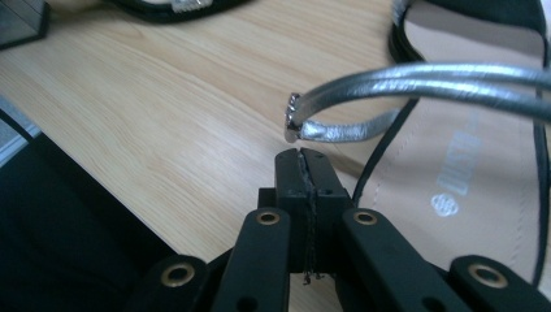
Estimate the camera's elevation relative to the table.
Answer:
Around 13.4 centimetres
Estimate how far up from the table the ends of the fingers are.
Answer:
Around 3.4 centimetres
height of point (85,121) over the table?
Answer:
Around 0.0 centimetres
